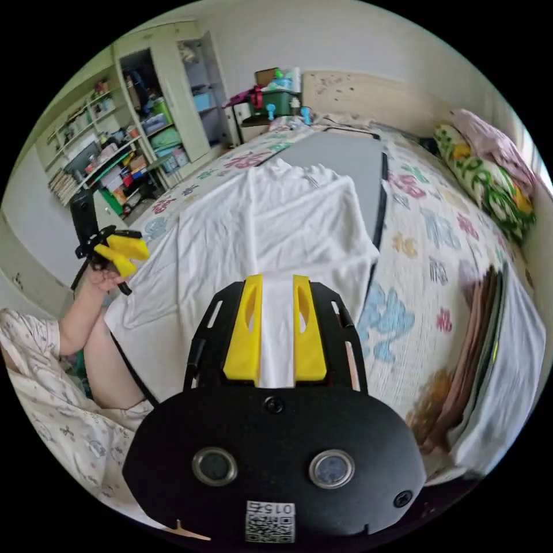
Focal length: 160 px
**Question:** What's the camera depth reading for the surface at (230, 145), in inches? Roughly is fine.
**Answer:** Approximately 74in.

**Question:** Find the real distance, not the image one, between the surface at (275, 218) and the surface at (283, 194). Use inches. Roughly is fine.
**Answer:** Approximately 4in.

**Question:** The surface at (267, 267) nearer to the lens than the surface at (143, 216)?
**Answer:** Yes.

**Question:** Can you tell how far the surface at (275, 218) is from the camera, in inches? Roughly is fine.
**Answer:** Approximately 14in.

